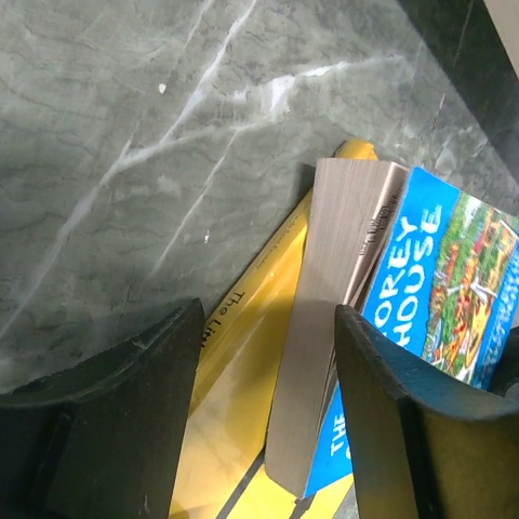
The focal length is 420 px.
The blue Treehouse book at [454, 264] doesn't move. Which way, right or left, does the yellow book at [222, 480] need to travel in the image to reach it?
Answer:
Right
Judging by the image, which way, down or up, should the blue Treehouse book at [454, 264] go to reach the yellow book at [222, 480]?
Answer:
Down
